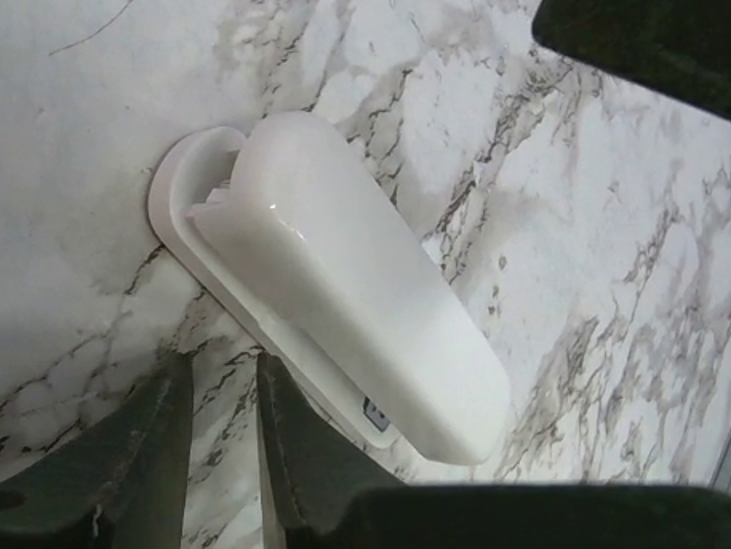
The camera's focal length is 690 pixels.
Distance from camera: which is greater, the surface at (440, 47) or the surface at (63, 109)?
a: the surface at (63, 109) b: the surface at (440, 47)
-> b
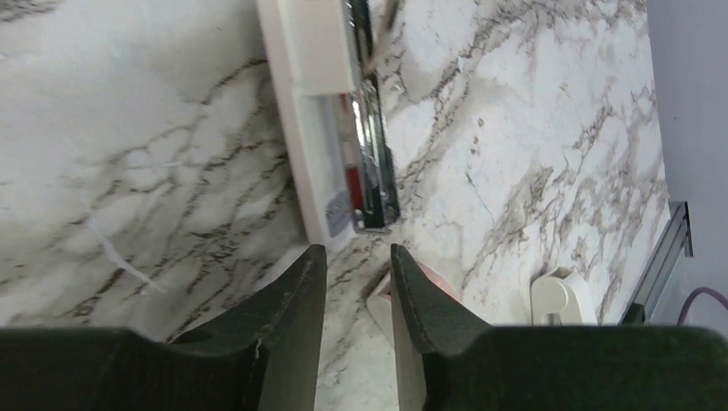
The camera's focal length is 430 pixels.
Distance from camera: which is greater, the surface at (331, 145) or the surface at (95, 213)?
a: the surface at (331, 145) b: the surface at (95, 213)
-> a
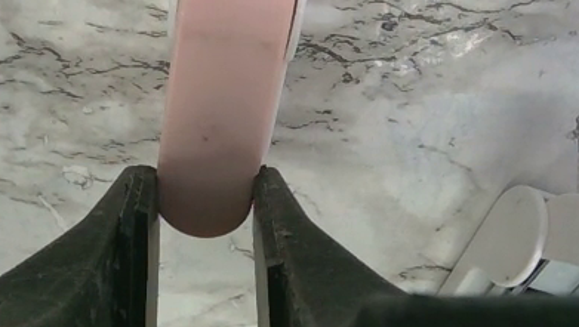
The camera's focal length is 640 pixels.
Distance from camera: which is greater, the surface at (418, 164) or the surface at (566, 218)?
a: the surface at (418, 164) b: the surface at (566, 218)
-> a
